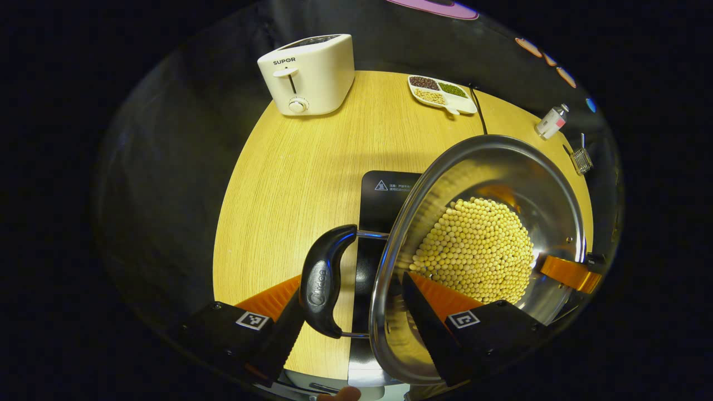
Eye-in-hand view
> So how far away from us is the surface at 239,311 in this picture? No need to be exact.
The surface at 239,311 is at a depth of 6 centimeters.
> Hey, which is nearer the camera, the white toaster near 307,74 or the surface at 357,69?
Looking at the white toaster near 307,74 and the surface at 357,69, the camera sits closer to the white toaster near 307,74.
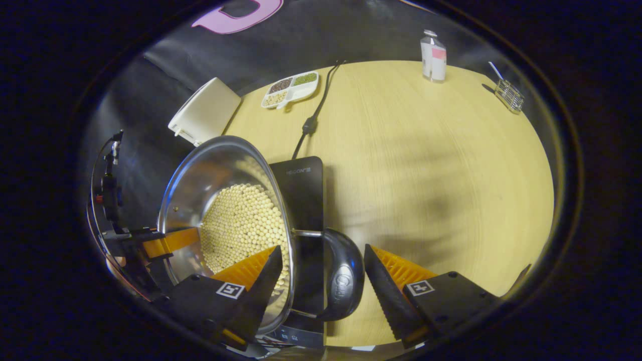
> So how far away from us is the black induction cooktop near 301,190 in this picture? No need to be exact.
The black induction cooktop near 301,190 is at a depth of 20 centimeters.
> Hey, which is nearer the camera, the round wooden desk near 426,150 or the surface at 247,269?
Looking at the round wooden desk near 426,150 and the surface at 247,269, the camera sits closer to the surface at 247,269.
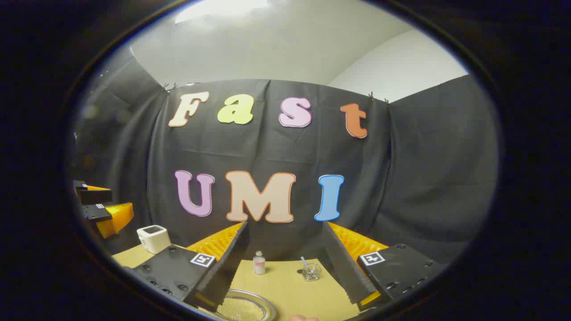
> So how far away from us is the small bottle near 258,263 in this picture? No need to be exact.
The small bottle near 258,263 is at a depth of 55 centimeters.
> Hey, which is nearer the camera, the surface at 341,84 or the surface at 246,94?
Looking at the surface at 341,84 and the surface at 246,94, the camera sits closer to the surface at 246,94.
